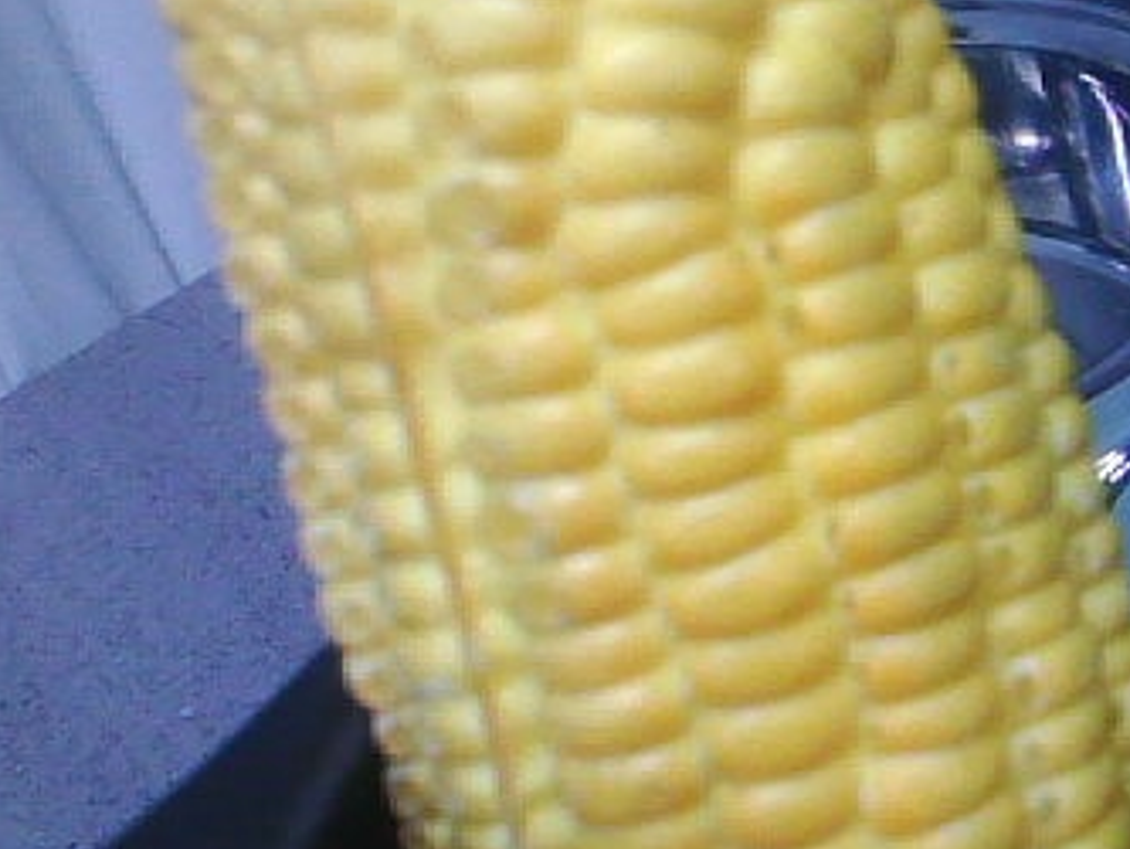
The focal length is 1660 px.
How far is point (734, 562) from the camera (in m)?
0.085
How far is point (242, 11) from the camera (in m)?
0.087
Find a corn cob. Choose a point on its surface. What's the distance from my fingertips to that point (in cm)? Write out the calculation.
Where the fingertips would meet: pixel (794, 686), depth ≈ 12.0 cm
Corn cob: pixel (714, 541), depth ≈ 8.5 cm
Ahead = object depth - fingertip depth = 8.5 - 12.0 = -3.5 cm
Right of the fingertips ≈ -0.4 cm
Down from the fingertips ≈ -1.6 cm
Distance = √(ahead² + right² + down²) = √((-3.5)² + (-0.4)² + (-1.6)²) = 3.9 cm
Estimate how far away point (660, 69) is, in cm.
8.4
